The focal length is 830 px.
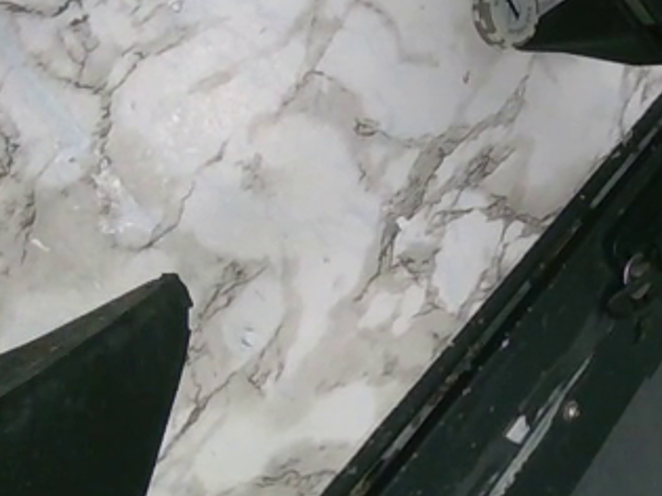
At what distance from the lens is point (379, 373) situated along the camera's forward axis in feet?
1.33

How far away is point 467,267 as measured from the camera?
0.43 metres

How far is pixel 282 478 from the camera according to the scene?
15.01 inches

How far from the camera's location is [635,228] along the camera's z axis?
0.50 metres

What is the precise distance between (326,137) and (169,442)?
14.3 cm

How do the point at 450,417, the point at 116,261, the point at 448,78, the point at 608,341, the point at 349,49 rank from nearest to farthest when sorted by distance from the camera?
the point at 116,261 → the point at 349,49 → the point at 448,78 → the point at 450,417 → the point at 608,341

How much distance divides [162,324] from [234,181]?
8.09 inches

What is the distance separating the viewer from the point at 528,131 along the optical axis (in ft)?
1.46

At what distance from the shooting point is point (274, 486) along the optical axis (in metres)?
0.38

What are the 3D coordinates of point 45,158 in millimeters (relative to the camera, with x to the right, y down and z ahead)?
(-98, -32, 305)

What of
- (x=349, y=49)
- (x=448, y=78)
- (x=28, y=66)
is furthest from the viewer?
(x=448, y=78)

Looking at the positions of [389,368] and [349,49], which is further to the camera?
[389,368]

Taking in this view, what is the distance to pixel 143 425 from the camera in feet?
0.46

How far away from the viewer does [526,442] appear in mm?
474

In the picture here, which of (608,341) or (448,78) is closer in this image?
(448,78)

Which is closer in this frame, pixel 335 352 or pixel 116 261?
pixel 116 261

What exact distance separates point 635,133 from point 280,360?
282 mm

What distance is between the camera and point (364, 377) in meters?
0.40

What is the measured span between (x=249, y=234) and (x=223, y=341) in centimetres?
4.5

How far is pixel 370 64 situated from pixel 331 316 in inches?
4.63

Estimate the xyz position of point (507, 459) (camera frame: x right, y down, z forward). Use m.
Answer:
(0.101, 0.121, 0.468)

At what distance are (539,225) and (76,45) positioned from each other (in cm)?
26.7

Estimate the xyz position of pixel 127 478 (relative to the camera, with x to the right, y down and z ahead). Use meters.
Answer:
(-0.030, 0.035, 0.133)
